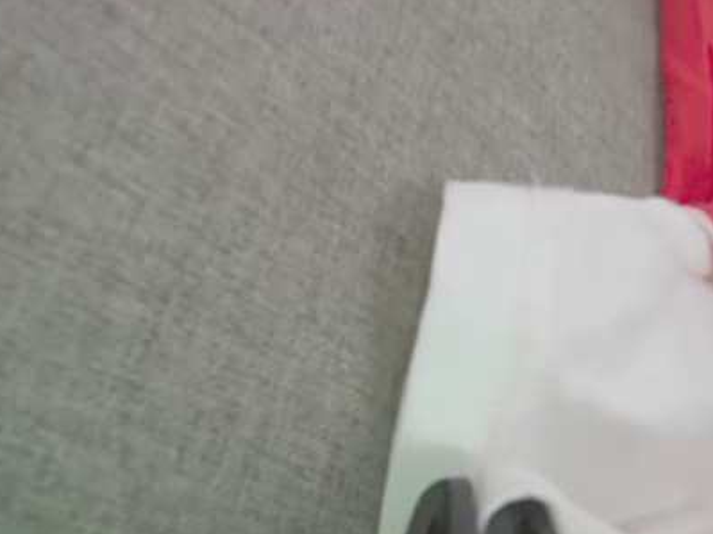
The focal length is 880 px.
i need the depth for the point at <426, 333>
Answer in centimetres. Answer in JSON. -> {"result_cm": 11.8}
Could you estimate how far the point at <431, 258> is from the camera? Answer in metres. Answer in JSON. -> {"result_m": 0.133}
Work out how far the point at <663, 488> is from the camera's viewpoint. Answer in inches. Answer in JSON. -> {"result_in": 4.6}
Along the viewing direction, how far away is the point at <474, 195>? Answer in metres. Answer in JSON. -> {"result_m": 0.130}
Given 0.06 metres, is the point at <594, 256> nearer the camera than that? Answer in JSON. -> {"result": false}
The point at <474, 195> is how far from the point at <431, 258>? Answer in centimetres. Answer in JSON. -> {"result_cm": 1.1}
